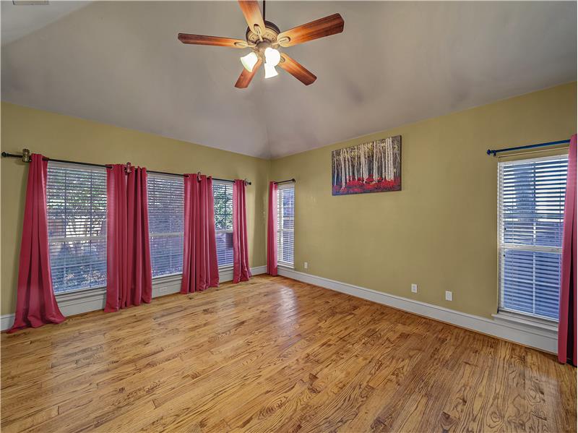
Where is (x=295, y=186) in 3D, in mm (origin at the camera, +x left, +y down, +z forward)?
(-129, -620, 4922)

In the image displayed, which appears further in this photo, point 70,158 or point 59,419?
point 70,158

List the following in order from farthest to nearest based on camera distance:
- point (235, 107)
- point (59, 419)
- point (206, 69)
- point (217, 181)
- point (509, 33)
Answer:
point (217, 181)
point (235, 107)
point (206, 69)
point (509, 33)
point (59, 419)

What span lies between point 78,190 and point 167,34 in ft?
7.66

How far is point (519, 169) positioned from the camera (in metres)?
2.55

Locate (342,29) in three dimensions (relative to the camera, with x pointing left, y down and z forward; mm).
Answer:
(-374, -1318, 1655)

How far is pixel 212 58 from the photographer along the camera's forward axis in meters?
3.00

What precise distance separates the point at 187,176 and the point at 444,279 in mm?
4172

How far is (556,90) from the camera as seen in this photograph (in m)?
2.32

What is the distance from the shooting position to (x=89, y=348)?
238 cm

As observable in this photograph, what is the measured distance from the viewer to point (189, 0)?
236cm

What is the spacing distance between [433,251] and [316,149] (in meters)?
2.63

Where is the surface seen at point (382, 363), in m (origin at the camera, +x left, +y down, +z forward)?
(-0.85, 1.34, 2.14)

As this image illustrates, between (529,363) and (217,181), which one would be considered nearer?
(529,363)

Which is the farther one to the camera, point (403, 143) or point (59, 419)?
point (403, 143)

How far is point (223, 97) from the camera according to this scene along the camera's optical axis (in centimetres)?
361

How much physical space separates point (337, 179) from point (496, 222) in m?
2.24

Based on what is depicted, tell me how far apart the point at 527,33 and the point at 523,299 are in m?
2.57

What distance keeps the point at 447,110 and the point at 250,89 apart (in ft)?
8.93

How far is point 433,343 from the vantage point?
8.08 ft

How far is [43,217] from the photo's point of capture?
2855 mm

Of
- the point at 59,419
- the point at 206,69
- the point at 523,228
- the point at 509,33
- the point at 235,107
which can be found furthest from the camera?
the point at 235,107

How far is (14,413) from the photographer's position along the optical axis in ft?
5.21
